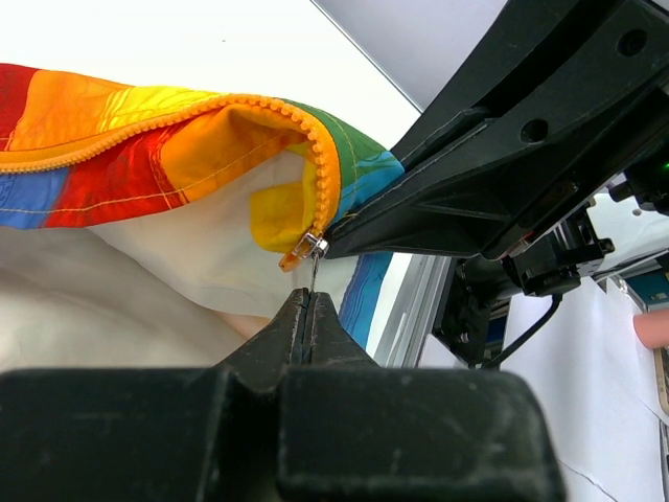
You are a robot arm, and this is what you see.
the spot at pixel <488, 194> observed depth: 0.163 metres.
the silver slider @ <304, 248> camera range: 0.145 metres.
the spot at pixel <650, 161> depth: 0.230 metres.
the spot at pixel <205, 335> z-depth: 0.294 metres.
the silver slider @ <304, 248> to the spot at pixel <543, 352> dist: 0.516 metres.
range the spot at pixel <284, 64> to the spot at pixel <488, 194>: 0.372 metres.
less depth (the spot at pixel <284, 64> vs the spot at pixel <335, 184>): The spot at pixel <335, 184>.
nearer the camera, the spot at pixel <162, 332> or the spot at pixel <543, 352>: The spot at pixel <162, 332>.
